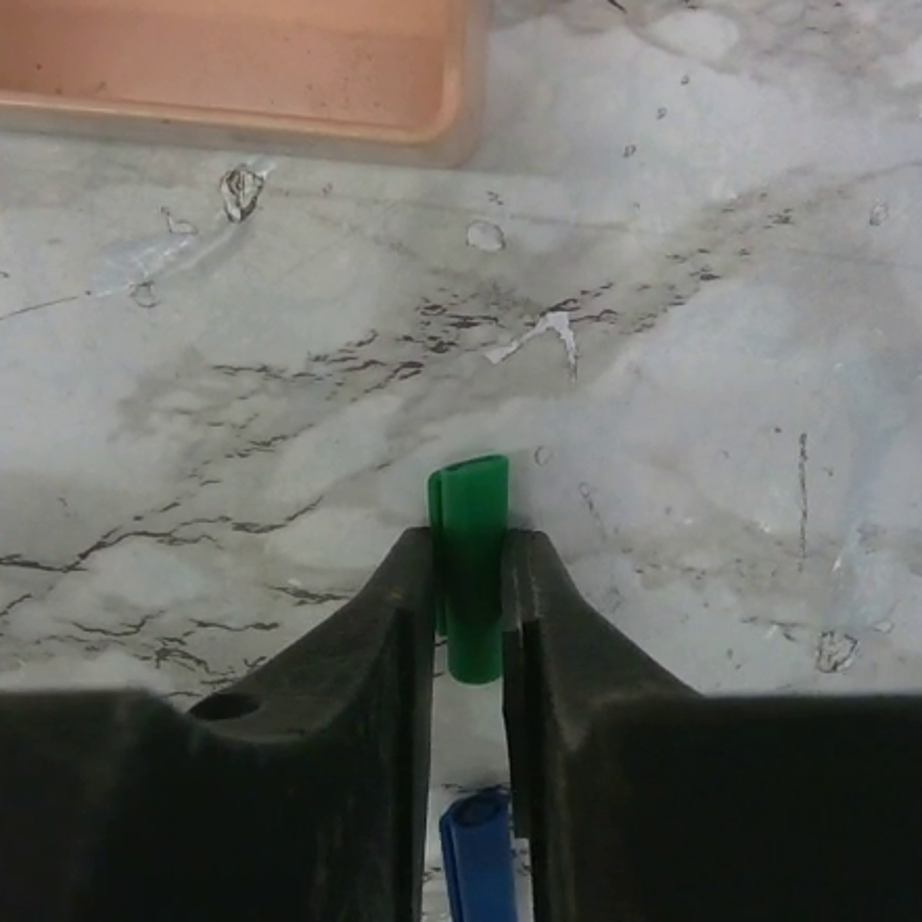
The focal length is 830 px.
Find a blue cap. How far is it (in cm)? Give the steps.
Position in the image: (473, 826)
Opposite edges: (446, 868), (511, 863)
Size in pixels = √((511 − 446)² + (868 − 863)²) = 65 px
Actual size ≈ 1.3 cm
Distance = focal length × actual size / size in pixels = 830 × 1.3 / 65 = 16.6 cm
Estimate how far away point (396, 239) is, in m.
0.139
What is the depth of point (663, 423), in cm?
14.7
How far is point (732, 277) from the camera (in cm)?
14.0
